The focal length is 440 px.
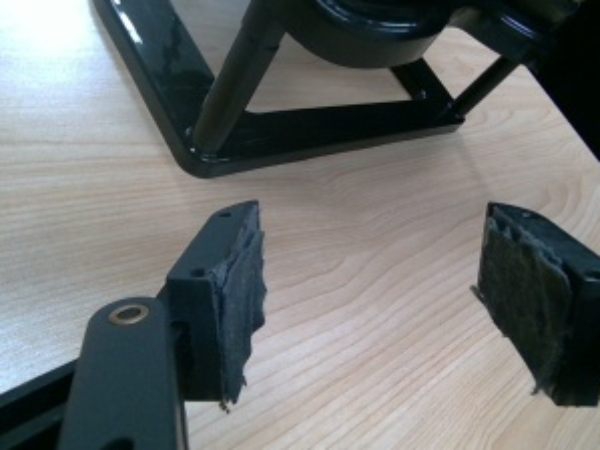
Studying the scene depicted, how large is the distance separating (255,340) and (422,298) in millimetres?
109

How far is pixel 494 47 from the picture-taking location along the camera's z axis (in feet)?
0.831

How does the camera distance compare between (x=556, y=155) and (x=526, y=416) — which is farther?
(x=556, y=155)

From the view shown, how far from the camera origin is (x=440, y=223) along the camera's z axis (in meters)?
0.294

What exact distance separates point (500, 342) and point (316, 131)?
0.566 ft

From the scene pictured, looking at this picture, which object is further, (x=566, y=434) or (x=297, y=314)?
(x=566, y=434)

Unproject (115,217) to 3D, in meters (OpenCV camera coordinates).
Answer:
(-0.075, -0.003, 0.184)

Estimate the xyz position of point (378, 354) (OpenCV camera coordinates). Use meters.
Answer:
(0.039, 0.064, 0.212)

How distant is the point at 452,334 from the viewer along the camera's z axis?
244 mm

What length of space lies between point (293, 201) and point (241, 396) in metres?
0.105

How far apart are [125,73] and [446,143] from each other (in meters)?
0.247

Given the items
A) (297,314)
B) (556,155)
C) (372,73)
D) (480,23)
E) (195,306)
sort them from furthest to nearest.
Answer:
1. (556,155)
2. (372,73)
3. (480,23)
4. (297,314)
5. (195,306)

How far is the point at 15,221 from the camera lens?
0.164 m

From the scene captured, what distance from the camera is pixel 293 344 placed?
19.3 cm

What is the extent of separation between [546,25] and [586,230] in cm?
24.3

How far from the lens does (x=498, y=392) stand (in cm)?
23.9

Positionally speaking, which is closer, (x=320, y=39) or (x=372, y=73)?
(x=320, y=39)

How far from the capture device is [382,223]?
264mm

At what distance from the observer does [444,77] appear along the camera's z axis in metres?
0.426

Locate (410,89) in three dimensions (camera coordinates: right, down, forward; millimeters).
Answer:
(94, -115, 365)

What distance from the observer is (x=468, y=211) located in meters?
0.321

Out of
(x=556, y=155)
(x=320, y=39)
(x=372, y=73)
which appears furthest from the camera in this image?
(x=556, y=155)
